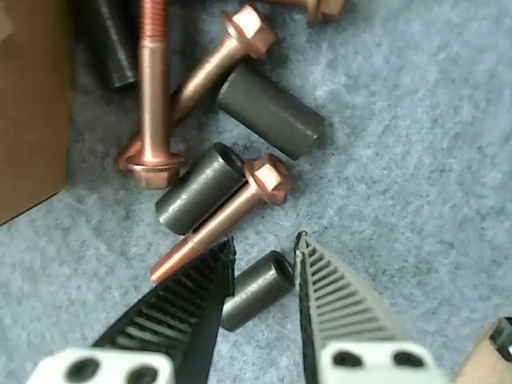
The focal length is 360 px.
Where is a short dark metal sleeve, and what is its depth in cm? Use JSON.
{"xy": [256, 289], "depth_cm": 13.9}
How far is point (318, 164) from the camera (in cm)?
13.6
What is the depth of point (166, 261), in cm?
15.1
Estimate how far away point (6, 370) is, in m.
0.194
